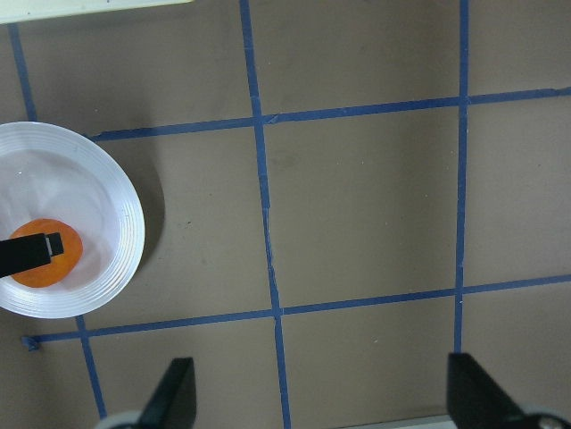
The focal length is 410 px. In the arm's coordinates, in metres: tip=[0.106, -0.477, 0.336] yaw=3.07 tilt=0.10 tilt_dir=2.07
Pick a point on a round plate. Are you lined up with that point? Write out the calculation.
Round plate: pixel (58, 176)
Going straight down, the gripper lands at: (281, 207)
Error right in the picture ≈ -0.247 m
Error up in the picture ≈ 0.045 m
Picture right, in the arm's axes = (cos(yaw), sin(yaw)) = (cos(3.07), sin(3.07)) = (-0.997, 0.072)
Picture up, in the arm's axes = (-sin(yaw), cos(yaw)) = (-0.072, -0.997)
Move = error right × picture right + error up × picture up = -0.247 × (-0.997, 0.072) + 0.045 × (-0.072, -0.997) = (0.243, -0.063) m
New position = tip + move = (0.106, -0.477) + (0.243, -0.063) = (0.349, -0.540) m
Length of the move = √(0.243² + (-0.063)²) = 0.251 m
Lined up (within 0.02 m)? 0.251 ≥ 0.02, so no
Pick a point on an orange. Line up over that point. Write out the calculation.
Orange: pixel (42, 276)
Going straight down, the gripper lands at: (281, 207)
Error right in the picture ≈ -0.252 m
Error up in the picture ≈ -0.052 m
Picture right, in the arm's axes = (cos(yaw), sin(yaw)) = (cos(3.07), sin(3.07)) = (-0.997, 0.072)
Picture up, in the arm's axes = (-sin(yaw), cos(yaw)) = (-0.072, -0.997)
Move = error right × picture right + error up × picture up = -0.252 × (-0.997, 0.072) + (-0.052) × (-0.072, -0.997) = (0.255, 0.034) m
New position = tip + move = (0.106, -0.477) + (0.255, 0.034) = (0.361, -0.443) m
Length of the move = √(0.255² + 0.034²) = 0.257 m
Already lined up (within 0.02 m)? 0.257 ≥ 0.02, so no
